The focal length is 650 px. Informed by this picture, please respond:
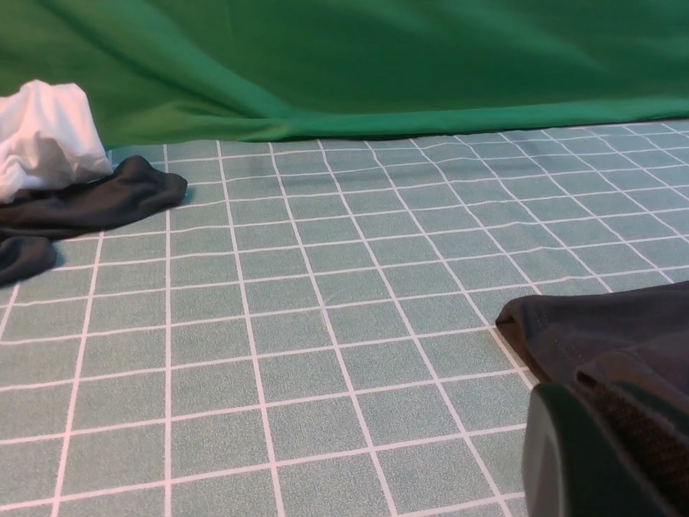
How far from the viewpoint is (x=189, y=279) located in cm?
43.1

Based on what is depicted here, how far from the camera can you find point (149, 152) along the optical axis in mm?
590

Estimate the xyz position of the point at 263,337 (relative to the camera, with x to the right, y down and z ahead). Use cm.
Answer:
(-4.8, 4.7, 38.0)

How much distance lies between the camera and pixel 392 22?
610mm

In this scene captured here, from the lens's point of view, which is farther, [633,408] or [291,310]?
[291,310]

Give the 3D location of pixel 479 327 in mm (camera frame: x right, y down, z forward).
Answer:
(82, 42, 395)

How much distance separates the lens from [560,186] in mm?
567

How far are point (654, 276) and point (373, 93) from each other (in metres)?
0.319

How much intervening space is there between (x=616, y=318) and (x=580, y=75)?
372 millimetres

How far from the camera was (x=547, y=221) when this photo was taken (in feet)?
1.684

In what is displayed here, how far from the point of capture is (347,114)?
0.647 metres

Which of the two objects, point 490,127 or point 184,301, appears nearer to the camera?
point 184,301

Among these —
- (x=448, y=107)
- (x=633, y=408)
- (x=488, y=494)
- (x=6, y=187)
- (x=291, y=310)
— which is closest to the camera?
(x=633, y=408)

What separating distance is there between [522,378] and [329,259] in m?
0.161

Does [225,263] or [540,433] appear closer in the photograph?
[540,433]

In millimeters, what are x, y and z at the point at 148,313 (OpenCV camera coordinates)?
(-120, 34, 397)

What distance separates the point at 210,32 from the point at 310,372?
1.205 feet

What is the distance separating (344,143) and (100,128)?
22.9 cm

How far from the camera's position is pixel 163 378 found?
348mm

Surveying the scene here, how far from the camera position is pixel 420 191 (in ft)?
1.809

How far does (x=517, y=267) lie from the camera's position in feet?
1.488

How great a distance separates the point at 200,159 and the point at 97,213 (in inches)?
5.40

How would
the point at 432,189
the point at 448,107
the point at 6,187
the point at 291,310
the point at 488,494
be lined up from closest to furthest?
1. the point at 488,494
2. the point at 291,310
3. the point at 6,187
4. the point at 432,189
5. the point at 448,107
